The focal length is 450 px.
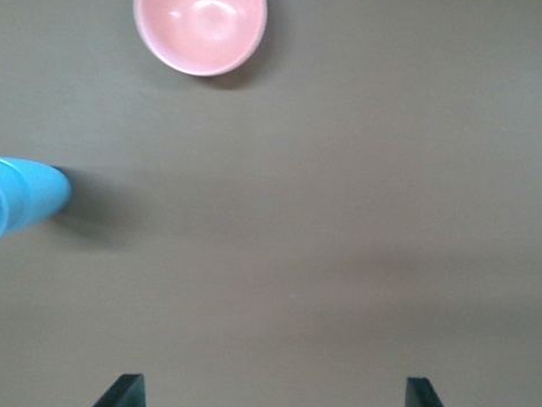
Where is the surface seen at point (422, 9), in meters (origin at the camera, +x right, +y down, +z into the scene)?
(0.179, -0.229, 0.521)

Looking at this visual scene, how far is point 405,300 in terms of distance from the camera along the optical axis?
56.0 cm

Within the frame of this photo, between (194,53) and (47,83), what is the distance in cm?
18.2

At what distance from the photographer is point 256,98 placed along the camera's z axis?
0.545 m

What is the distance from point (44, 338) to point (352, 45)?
21.31 inches

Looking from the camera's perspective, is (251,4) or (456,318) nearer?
(251,4)

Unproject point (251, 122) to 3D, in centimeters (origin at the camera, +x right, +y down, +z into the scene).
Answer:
(-2.2, -9.8, 54.8)

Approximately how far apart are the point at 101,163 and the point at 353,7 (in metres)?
0.357

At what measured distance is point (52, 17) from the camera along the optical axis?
549mm

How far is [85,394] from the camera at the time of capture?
23.66 inches

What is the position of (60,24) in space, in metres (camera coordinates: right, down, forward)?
(-0.245, -0.209, 0.549)

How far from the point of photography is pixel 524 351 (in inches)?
21.93

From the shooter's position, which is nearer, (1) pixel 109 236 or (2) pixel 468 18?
(2) pixel 468 18

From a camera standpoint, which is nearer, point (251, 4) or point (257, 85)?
point (251, 4)

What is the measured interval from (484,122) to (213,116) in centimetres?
33.1

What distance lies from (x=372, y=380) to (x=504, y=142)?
1.153 feet

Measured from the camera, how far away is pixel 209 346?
58.3 centimetres

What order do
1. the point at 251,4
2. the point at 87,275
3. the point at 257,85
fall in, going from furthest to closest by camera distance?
the point at 87,275 → the point at 257,85 → the point at 251,4

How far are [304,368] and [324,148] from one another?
29.0 centimetres

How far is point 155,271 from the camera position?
0.576m

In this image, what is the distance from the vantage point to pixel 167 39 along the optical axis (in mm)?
517

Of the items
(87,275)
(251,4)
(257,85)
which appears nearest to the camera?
(251,4)

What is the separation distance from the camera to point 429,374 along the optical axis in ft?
1.866
